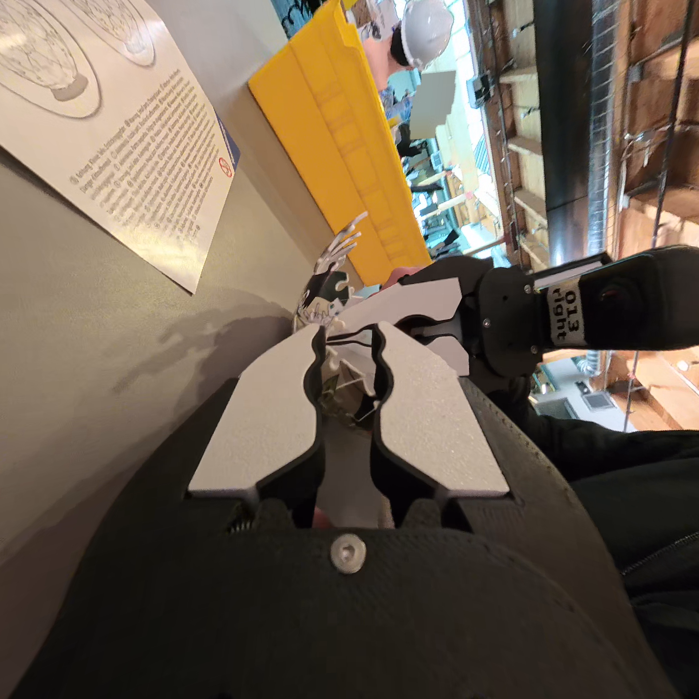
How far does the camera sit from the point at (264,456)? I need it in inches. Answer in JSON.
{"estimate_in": 2.7}
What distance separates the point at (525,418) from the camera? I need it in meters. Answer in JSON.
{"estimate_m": 0.359}
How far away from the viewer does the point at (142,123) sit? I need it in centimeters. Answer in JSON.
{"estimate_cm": 14.0}
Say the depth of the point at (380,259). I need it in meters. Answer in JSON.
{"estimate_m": 0.400}
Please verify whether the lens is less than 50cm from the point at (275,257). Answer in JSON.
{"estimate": true}
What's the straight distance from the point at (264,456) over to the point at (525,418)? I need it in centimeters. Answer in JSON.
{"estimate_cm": 37.8}
